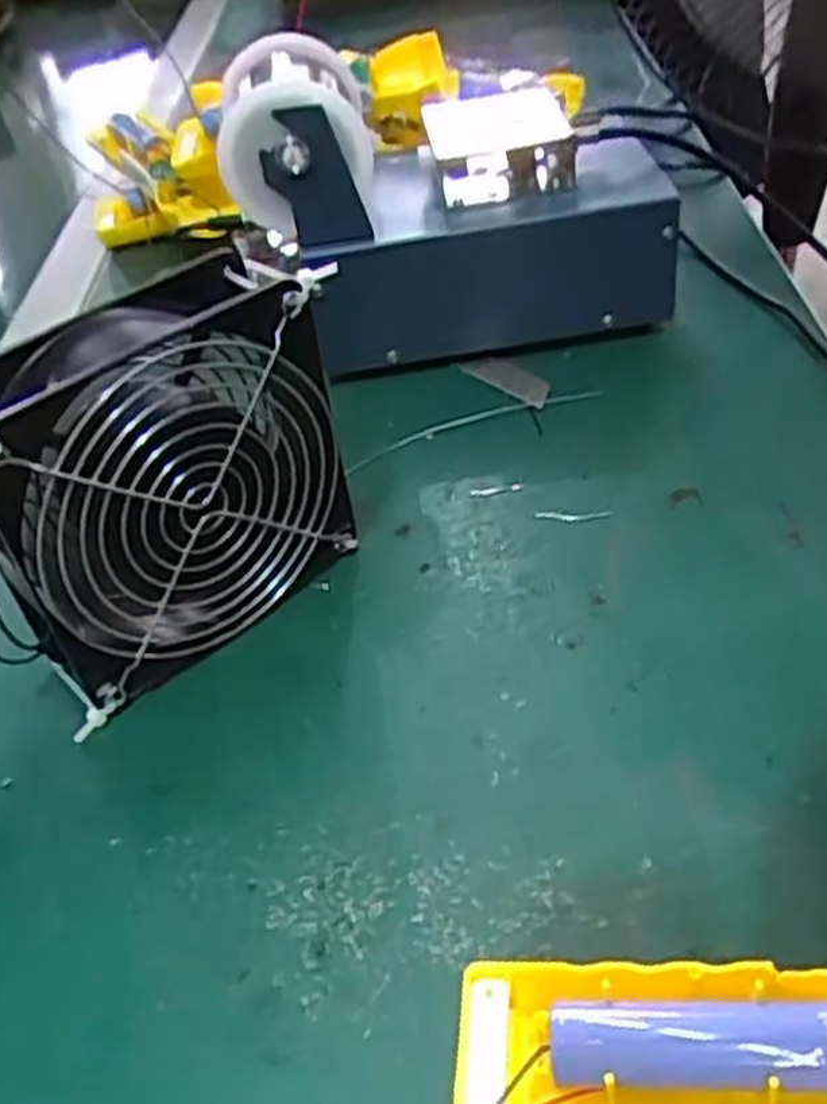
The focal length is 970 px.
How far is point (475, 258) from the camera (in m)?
0.436
